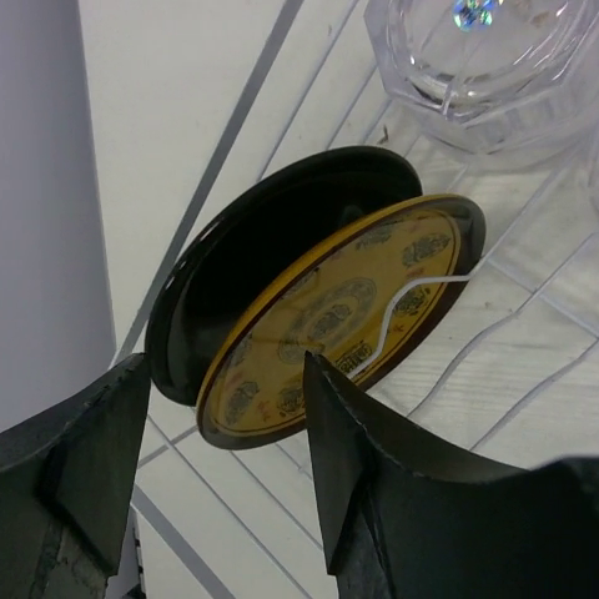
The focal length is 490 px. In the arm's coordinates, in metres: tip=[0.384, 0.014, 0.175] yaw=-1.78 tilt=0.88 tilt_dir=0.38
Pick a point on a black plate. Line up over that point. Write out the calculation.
Black plate: at (305, 202)
Spot straight below the gripper: (342, 331)
Error right in the picture ≈ 0.004 m
Error up in the picture ≈ 0.056 m
Picture right, in the arm's axes = (cos(yaw), sin(yaw)) = (cos(-1.78), sin(-1.78)) = (-0.208, -0.978)
Picture up, in the arm's axes = (-sin(yaw), cos(yaw)) = (0.978, -0.208)
Move = error right × picture right + error up × picture up = 0.004 × (-0.208, -0.978) + 0.056 × (0.978, -0.208) = (0.054, -0.016) m
New position = tip + move = (0.384, 0.014) + (0.054, -0.016) = (0.438, -0.002) m
Length of the move = √(0.054² + (-0.016)²) = 0.056 m
Lined up before moving (within 0.02 m)? 0.056 ≥ 0.02, so no
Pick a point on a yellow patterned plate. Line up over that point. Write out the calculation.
Yellow patterned plate: at (323, 306)
Spot straight below the gripper: (342, 331)
Error right in the picture ≈ 0.001 m
Error up in the picture ≈ 0.016 m
Picture right, in the arm's axes = (cos(yaw), sin(yaw)) = (cos(-1.78), sin(-1.78)) = (-0.208, -0.978)
Picture up, in the arm's axes = (-sin(yaw), cos(yaw)) = (0.978, -0.208)
Move = error right × picture right + error up × picture up = 0.001 × (-0.208, -0.978) + 0.016 × (0.978, -0.208) = (0.015, -0.004) m
New position = tip + move = (0.384, 0.014) + (0.015, -0.004) = (0.399, 0.010) m
Length of the move = √(0.015² + (-0.004)²) = 0.016 m
Lined up before moving (within 0.02 m)? 0.016 < 0.02, so yes
